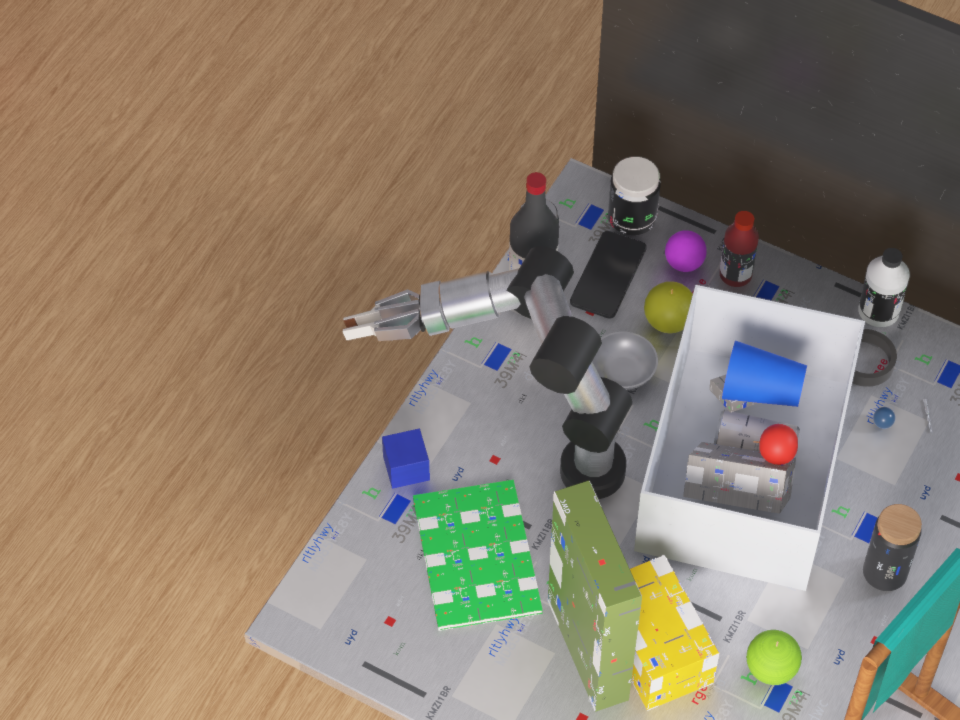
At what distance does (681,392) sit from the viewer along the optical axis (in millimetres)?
3640

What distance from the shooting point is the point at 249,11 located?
4961 millimetres

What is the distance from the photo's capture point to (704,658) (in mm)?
3278

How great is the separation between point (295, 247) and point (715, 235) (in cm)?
109.5

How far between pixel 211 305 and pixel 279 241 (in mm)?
199

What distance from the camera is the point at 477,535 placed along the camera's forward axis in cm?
348.7

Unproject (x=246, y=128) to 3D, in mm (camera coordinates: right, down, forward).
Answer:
(-478, -474, 4782)

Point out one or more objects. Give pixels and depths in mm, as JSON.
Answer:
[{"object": "book", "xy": [477, 555], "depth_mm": 3468}, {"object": "box", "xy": [669, 639], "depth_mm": 3295}]

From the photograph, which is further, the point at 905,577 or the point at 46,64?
the point at 46,64

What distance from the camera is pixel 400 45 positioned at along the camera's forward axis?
490.9 cm

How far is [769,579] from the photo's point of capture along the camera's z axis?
11.317 ft

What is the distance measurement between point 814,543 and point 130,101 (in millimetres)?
2070

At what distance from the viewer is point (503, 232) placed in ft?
15.208

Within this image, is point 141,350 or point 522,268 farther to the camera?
point 141,350

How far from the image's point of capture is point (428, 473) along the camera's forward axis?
11.595 feet

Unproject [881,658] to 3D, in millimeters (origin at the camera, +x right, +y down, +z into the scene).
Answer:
(498, 370, 2895)

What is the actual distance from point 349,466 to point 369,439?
6.9 centimetres

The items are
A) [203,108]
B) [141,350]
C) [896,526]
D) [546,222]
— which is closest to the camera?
[896,526]
